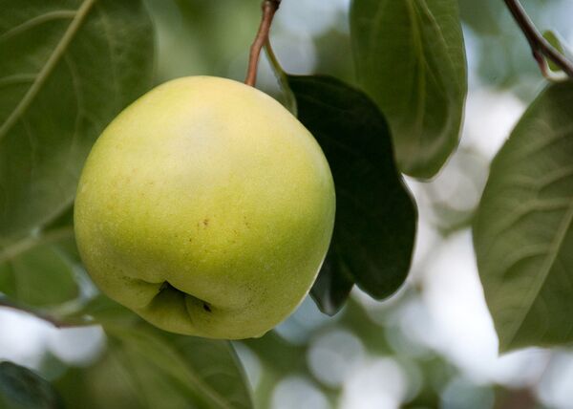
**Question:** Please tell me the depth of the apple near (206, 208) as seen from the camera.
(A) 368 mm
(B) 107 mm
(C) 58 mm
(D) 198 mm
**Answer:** (A) 368 mm

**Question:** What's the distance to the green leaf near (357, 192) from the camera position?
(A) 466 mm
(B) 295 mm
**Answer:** (A) 466 mm

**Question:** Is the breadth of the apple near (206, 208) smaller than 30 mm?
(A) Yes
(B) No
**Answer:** (B) No

